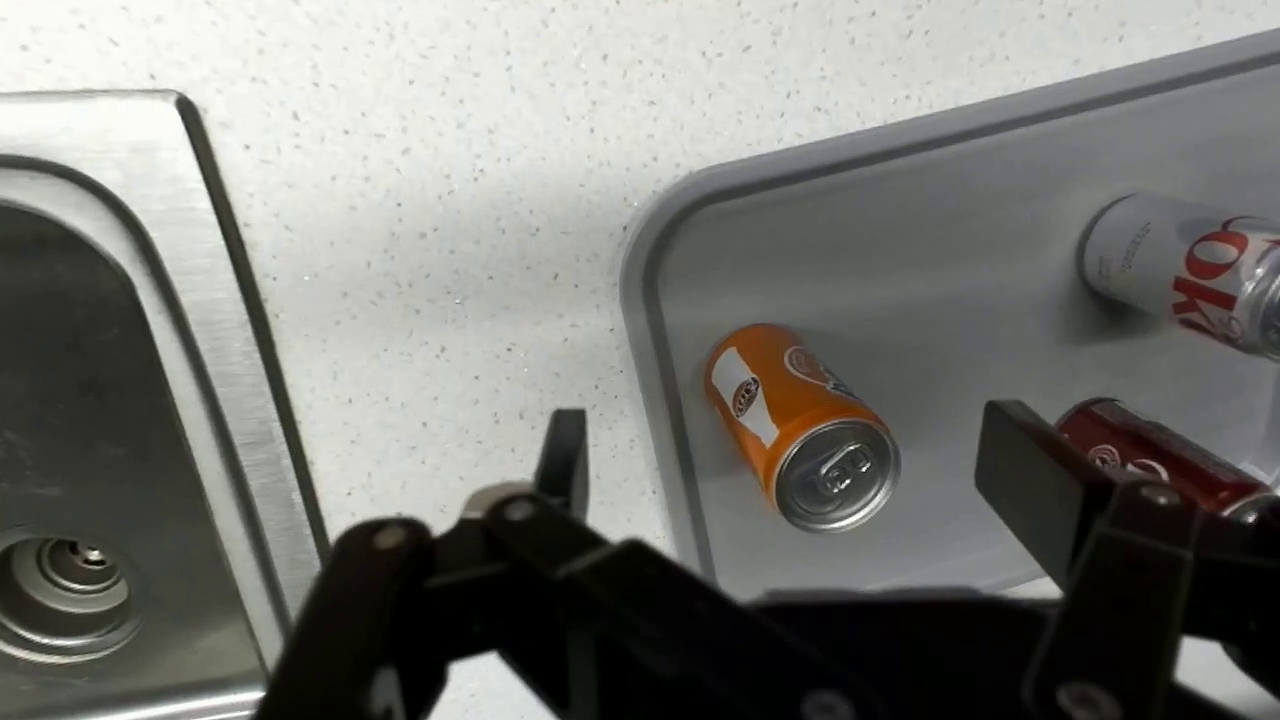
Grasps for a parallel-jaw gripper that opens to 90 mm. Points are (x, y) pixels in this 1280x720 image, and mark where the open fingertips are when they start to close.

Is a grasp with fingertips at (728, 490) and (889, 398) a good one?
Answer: Yes

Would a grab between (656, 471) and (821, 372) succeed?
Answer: No

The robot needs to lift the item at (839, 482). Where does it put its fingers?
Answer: [[736, 492], [879, 385]]

